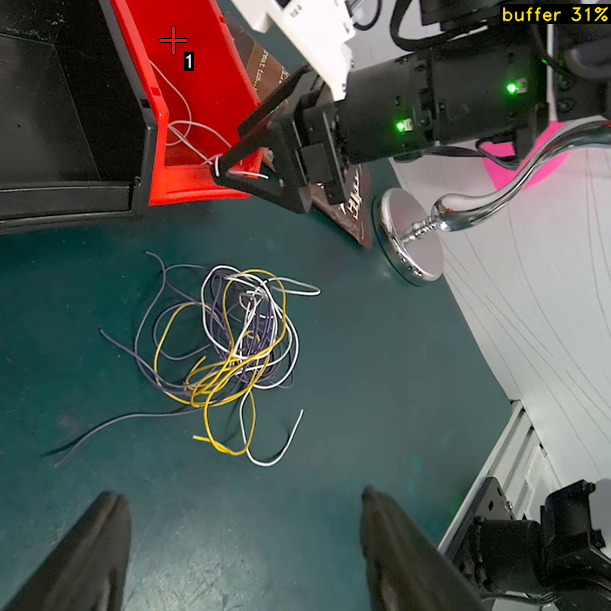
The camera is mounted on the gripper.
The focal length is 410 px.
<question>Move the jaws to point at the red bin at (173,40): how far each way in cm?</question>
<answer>7.0 to the left, then 10.8 up</answer>
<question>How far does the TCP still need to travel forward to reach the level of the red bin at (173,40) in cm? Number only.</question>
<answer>39.8</answer>
